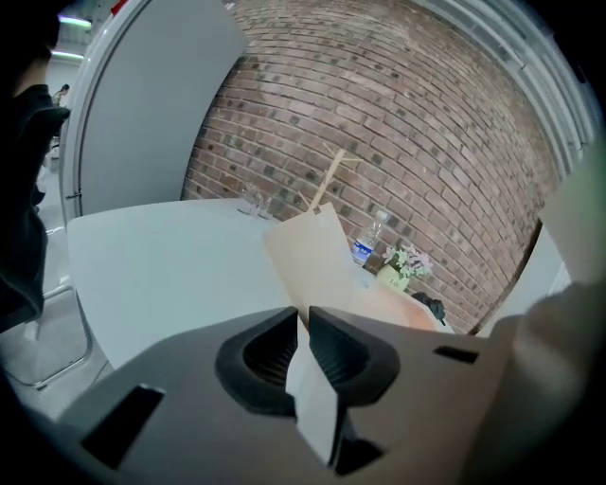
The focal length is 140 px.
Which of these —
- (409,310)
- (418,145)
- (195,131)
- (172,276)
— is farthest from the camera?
(195,131)

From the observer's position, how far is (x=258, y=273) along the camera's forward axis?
280 mm

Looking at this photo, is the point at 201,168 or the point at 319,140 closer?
the point at 319,140

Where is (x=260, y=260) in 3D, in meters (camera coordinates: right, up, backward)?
(-0.095, -0.048, -0.322)

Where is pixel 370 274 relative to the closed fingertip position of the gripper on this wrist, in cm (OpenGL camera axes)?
(28.3, -9.5, -45.3)

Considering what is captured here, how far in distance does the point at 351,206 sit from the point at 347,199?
35 millimetres

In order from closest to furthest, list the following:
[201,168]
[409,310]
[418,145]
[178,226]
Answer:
[178,226], [409,310], [418,145], [201,168]

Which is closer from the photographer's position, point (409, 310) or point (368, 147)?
point (409, 310)

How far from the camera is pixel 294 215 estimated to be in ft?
1.970

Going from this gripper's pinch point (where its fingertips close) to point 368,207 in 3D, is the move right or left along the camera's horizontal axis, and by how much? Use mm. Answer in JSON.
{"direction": "right", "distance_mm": 256}

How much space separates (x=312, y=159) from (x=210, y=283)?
1.747 feet

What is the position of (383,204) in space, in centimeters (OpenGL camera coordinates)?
(32.3, 13.9, -51.3)

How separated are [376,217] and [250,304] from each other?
408 millimetres

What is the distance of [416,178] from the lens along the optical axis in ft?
1.494

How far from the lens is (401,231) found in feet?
1.724

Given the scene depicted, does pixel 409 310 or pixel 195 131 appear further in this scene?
pixel 195 131

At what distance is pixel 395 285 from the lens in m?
0.481

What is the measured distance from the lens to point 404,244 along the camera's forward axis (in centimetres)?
53.7

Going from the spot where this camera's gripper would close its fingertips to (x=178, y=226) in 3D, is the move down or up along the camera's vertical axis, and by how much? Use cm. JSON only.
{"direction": "up", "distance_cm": 8.1}

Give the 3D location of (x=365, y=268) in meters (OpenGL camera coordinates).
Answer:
(0.280, -0.131, -0.599)

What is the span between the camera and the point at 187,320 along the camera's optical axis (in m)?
0.138

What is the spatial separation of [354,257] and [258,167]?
52.8 cm

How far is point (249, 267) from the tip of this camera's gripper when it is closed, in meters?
0.208

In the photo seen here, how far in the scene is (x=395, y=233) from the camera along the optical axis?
1.752 feet

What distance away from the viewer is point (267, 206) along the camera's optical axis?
1.962 feet

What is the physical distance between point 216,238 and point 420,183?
727mm

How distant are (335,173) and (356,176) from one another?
8.1 cm
